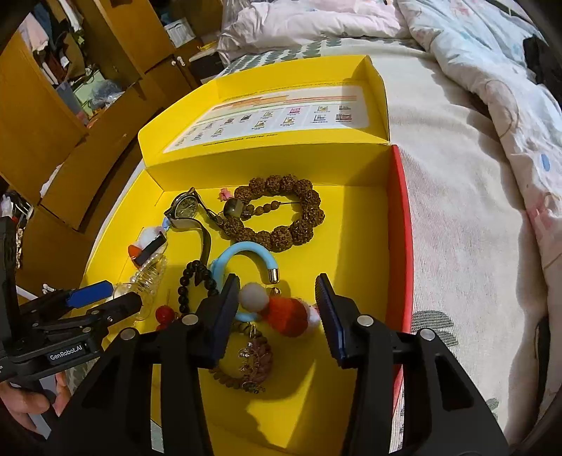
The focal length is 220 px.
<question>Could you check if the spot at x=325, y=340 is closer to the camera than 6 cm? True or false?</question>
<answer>false</answer>
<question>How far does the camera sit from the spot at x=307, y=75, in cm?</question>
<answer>33.5 cm</answer>
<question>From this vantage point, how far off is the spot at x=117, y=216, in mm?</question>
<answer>241 mm</answer>
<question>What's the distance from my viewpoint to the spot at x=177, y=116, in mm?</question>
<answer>314 mm</answer>
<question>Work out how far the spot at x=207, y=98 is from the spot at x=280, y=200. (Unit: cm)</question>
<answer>32.1 cm</answer>
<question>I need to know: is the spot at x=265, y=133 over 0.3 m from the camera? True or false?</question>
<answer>false</answer>
